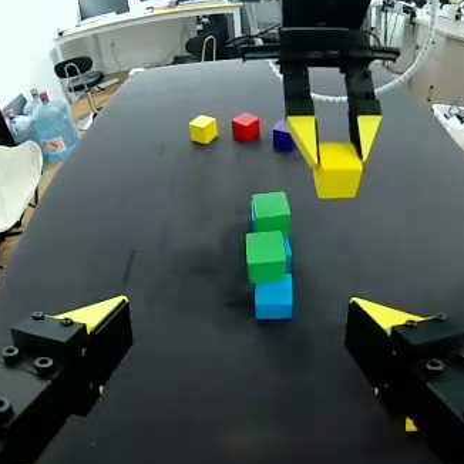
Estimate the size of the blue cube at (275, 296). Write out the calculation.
Physical size ≈ 3.0 cm
Edge pixels: (255, 296), (292, 296)
Apparent size = 292 - 255 = 37 px
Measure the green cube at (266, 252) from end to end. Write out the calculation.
Physical size ≈ 3.9 cm
Edge pixels: (266, 232), (266, 281)
Apparent size = 281 - 232 = 49 px
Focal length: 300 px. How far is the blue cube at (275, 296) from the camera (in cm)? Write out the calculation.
Depth = focal length * physical size / apparent size = 300 * 3.0 / 37 = 24.3 cm
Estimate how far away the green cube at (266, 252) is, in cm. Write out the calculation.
Depth = focal length * physical size / apparent size = 300 * 3.9 / 49 = 23.9 cm
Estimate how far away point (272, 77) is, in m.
0.640
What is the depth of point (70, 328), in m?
0.068
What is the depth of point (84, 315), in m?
0.084
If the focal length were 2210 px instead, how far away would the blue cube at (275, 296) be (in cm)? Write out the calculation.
Depth = focal length * physical size / apparent size = 2210 * 3.0 / 37 = 179.2 cm
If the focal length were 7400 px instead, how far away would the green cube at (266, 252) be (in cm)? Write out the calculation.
Depth = focal length * physical size / apparent size = 7400 * 3.9 / 49 = 589.0 cm
